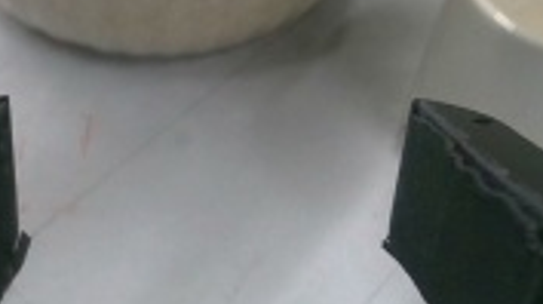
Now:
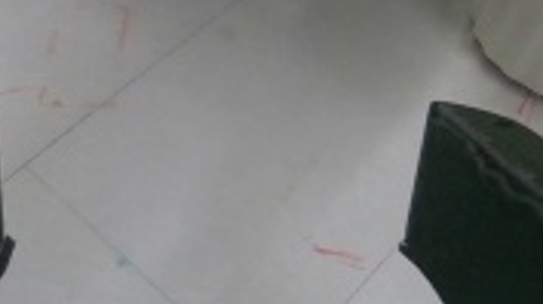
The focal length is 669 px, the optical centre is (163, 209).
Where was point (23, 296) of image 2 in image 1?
out of view
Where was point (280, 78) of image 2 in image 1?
[229, 182]
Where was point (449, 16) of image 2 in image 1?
[384, 121]
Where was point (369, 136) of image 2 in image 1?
[310, 237]
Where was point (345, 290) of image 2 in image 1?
out of view
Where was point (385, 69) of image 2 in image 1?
[325, 171]
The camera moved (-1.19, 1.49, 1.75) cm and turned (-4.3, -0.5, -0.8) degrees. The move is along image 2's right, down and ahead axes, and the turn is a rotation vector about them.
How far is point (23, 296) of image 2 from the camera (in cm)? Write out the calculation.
In image 1: out of view, so can't triangulate
Depth by eye ~ 17.4 cm
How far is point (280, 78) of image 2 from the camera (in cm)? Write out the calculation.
In image 1: (229, 182)
Lens distortion: small
Corrected for the turn = (229, 182) rotated by (4.3, 0.5, 0.8) degrees = (236, 132)
Parallax in y = 132 - 78 = 54 px
Pixels from centre = 132 - 209 = -77 px
Depth = (focal length * move down - pixels from centre * move ahead) / parallax = (669 * 1.49 - (-77) * 1.75) / 54 = (996.81 - (-134.75)) / 54 = 1131.56 / 54 = 21.0 cm
